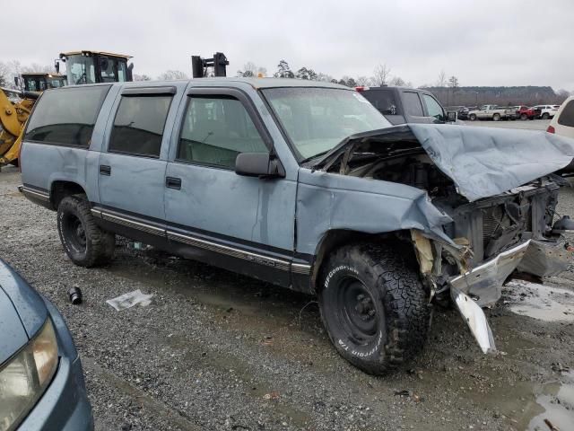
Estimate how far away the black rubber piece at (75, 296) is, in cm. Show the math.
Opposite edges: (75, 285), (75, 305)
Real span ≈ 17.6 cm
Span in pixels = 305 - 285 = 20 px
Focal length ≈ 460 px
Distance = focal length × real span / span in pixels = 460 × 17.6 / 20 = 404.8 cm
